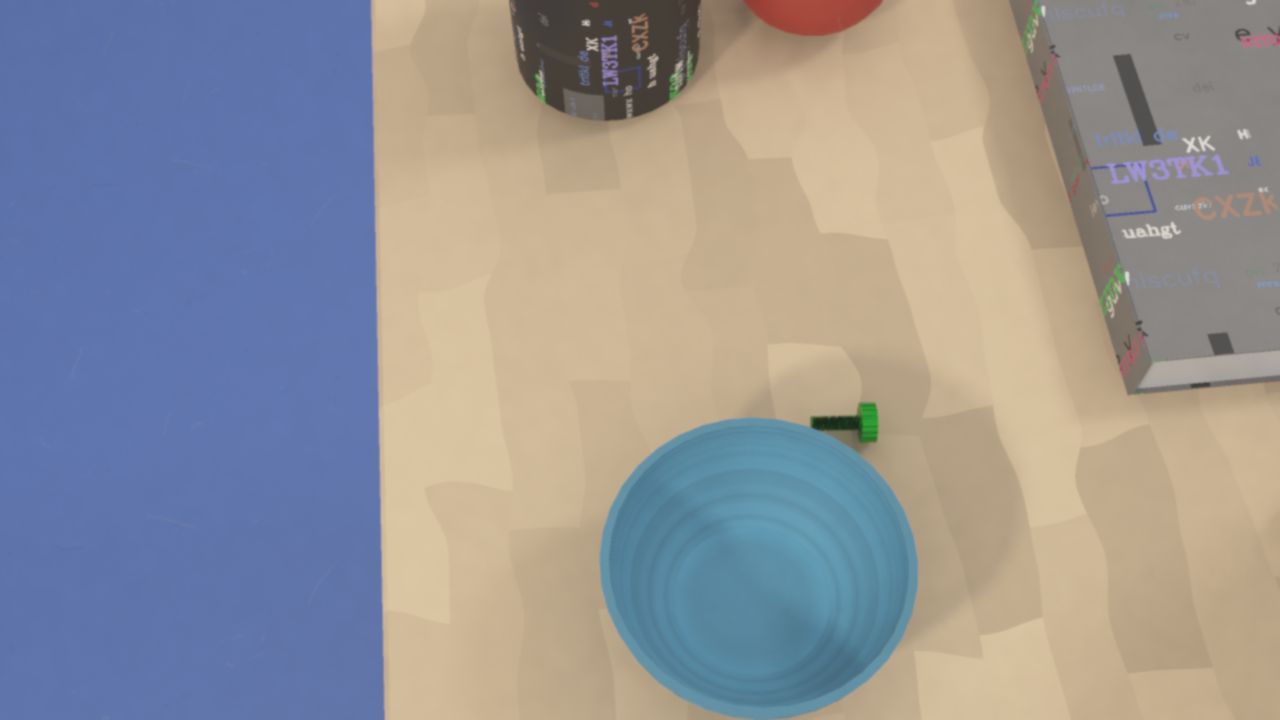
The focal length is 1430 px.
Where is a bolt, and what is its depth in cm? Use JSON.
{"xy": [856, 422], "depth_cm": 51.0}
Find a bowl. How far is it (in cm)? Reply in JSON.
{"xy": [758, 568], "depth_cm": 48.9}
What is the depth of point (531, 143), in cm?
58.4
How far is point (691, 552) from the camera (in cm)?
49.2
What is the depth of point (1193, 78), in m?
0.56
